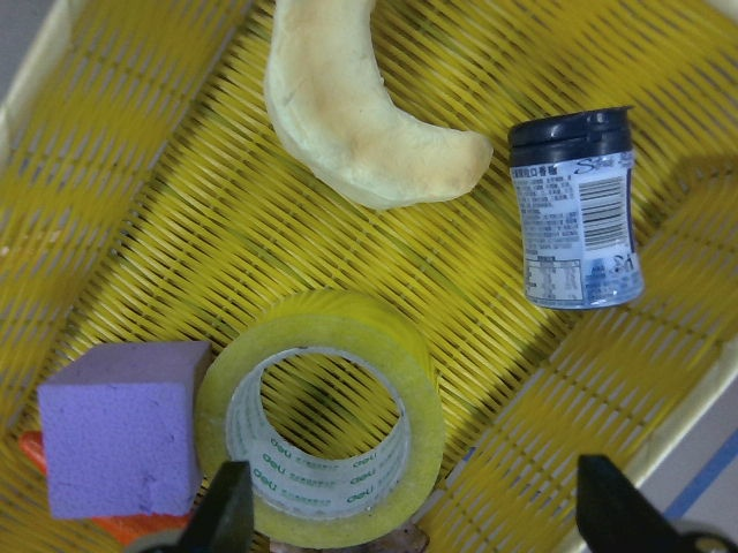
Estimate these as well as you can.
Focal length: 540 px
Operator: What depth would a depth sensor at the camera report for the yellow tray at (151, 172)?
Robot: From the viewpoint of this photo, the yellow tray at (151, 172) is 0.262 m away.
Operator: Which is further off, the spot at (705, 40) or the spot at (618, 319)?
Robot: Of the spot at (705, 40) and the spot at (618, 319), the one with the larger depth is the spot at (618, 319).
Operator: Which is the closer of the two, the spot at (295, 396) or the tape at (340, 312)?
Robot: Comparing the spot at (295, 396) and the tape at (340, 312), the smaller distance from the camera belongs to the tape at (340, 312).
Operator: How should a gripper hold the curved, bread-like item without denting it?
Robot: Gently, with a light grip
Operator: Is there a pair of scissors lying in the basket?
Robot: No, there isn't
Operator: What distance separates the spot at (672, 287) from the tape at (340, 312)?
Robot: The 3D distance between the spot at (672, 287) and the tape at (340, 312) comes to 0.147 m.
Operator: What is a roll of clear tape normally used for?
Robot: It is normally used for sealing boxes and packages.
